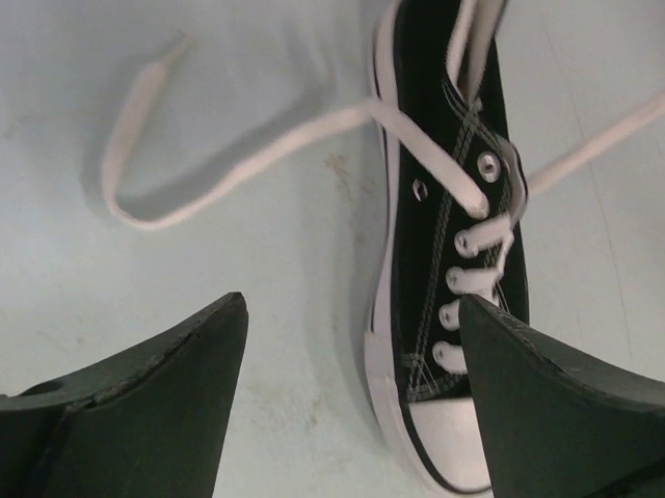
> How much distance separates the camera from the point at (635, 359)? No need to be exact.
approx. 29 centimeters
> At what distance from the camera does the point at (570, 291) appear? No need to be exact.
approx. 27 centimeters
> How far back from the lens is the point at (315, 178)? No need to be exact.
approx. 22 centimeters
